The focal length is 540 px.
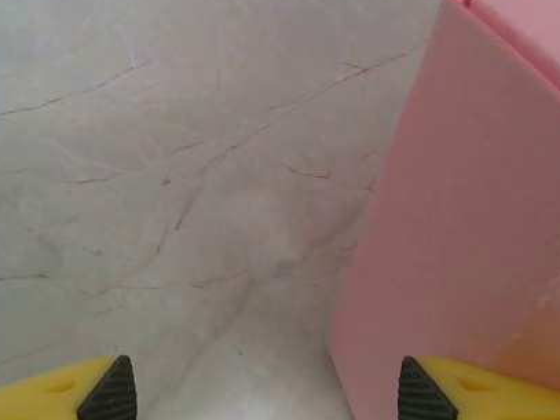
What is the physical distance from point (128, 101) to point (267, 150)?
1.65 inches

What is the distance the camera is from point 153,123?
0.146 m

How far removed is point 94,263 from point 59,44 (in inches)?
2.31

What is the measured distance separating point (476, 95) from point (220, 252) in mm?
87

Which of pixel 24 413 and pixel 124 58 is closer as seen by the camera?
pixel 24 413

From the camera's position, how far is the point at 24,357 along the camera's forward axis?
0.416 ft

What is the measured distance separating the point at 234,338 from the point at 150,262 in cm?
3.1

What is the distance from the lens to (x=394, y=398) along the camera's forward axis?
123mm

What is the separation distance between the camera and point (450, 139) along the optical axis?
0.288 ft

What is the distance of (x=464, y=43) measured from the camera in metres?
0.080

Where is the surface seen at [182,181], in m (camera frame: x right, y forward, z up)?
(-0.027, 0.147, 0.008)

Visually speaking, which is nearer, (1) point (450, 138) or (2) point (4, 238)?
(1) point (450, 138)

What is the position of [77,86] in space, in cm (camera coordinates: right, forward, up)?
(-5.4, 14.0, 3.3)

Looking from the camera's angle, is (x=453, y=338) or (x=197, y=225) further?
(x=197, y=225)

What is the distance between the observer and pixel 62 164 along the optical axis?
13.6cm

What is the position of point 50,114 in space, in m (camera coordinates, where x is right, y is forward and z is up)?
(-0.059, 0.136, 0.024)

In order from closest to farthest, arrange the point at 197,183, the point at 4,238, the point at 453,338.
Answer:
the point at 453,338 → the point at 4,238 → the point at 197,183

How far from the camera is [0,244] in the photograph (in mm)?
128

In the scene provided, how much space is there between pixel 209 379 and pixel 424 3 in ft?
0.476

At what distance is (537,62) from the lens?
7.1 cm

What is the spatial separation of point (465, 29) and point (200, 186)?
0.088 m

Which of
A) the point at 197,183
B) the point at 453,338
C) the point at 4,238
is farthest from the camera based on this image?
the point at 197,183

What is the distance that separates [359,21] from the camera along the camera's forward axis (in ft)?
0.585
